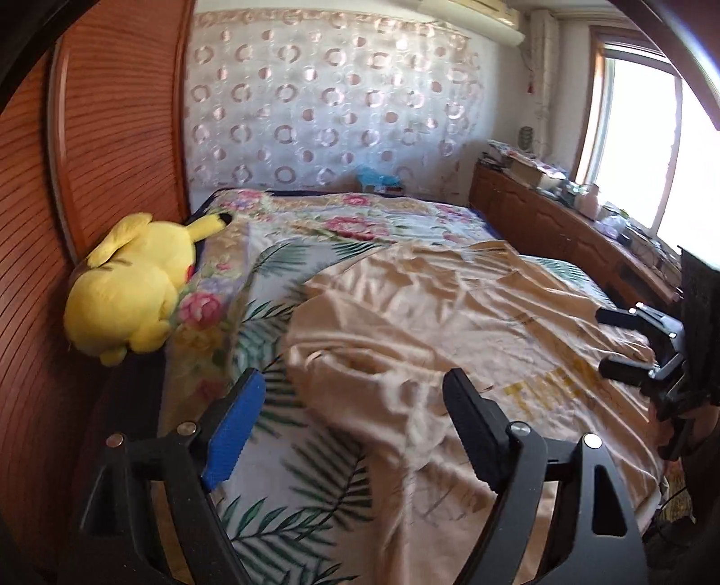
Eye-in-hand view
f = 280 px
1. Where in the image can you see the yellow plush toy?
<131, 284>
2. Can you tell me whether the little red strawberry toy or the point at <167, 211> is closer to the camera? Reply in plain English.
I'd need a view that shows the little red strawberry toy, and this one doesn't.
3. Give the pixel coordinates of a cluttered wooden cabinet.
<563, 225>
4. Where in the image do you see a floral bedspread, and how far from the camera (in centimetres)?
<315, 225>, 110.2 centimeters
